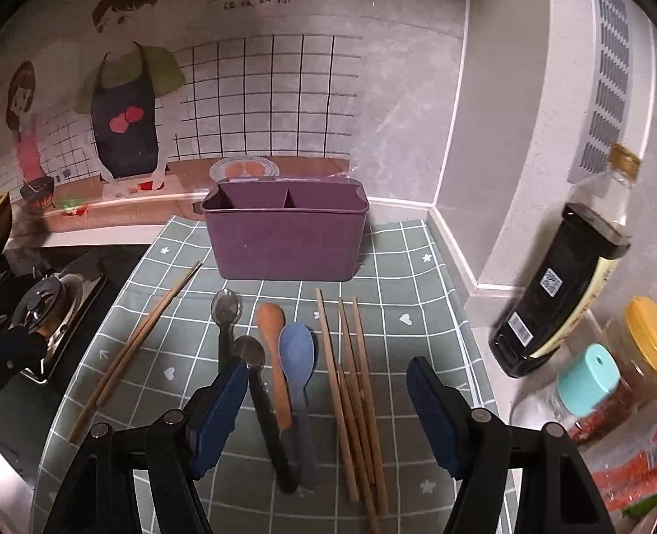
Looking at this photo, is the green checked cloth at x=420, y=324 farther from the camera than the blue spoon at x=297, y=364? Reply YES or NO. YES
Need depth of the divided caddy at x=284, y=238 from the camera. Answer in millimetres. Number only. 311
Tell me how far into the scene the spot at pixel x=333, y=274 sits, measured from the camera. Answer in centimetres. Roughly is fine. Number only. 35
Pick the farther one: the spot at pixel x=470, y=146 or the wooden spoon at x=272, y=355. spot at pixel x=470, y=146
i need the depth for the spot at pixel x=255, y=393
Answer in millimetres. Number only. 230
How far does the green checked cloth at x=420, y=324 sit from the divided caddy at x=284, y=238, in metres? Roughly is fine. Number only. 0.18
